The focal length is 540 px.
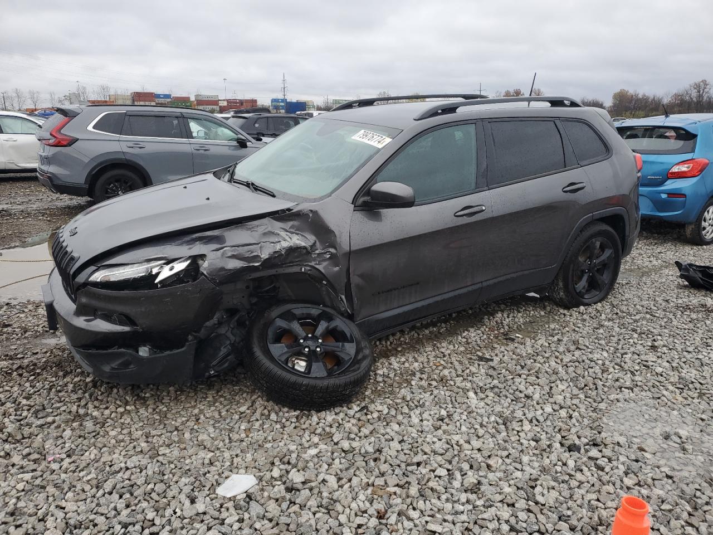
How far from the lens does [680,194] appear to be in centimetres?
710

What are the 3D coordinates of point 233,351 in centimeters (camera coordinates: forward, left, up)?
(317, 73, -50)

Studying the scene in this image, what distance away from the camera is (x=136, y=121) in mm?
8422

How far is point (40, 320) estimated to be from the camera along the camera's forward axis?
426 cm

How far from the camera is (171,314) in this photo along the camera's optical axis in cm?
283

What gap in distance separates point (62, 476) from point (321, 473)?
124 cm

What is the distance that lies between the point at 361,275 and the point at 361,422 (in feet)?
2.88

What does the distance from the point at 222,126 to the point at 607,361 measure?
741cm

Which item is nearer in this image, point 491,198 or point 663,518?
point 663,518

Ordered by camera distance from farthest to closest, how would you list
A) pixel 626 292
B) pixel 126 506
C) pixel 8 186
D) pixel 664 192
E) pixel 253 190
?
1. pixel 8 186
2. pixel 664 192
3. pixel 626 292
4. pixel 253 190
5. pixel 126 506

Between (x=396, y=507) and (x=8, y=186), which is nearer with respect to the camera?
(x=396, y=507)

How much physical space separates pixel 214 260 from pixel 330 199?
81 cm

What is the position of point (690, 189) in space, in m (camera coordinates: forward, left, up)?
(7.07, -4.42, 1.03)

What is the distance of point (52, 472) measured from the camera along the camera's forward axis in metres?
2.60

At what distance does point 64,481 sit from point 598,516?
2478 mm

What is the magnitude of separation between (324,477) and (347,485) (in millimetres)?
125

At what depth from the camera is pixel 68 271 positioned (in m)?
3.00

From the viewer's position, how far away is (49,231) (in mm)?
7539

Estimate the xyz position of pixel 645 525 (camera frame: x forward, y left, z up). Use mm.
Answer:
(1940, -1048, -935)

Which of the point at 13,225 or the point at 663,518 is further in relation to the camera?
the point at 13,225

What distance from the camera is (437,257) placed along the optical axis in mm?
3646

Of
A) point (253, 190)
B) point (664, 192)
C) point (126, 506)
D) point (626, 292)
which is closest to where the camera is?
point (126, 506)

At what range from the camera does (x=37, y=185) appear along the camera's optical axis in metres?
11.5
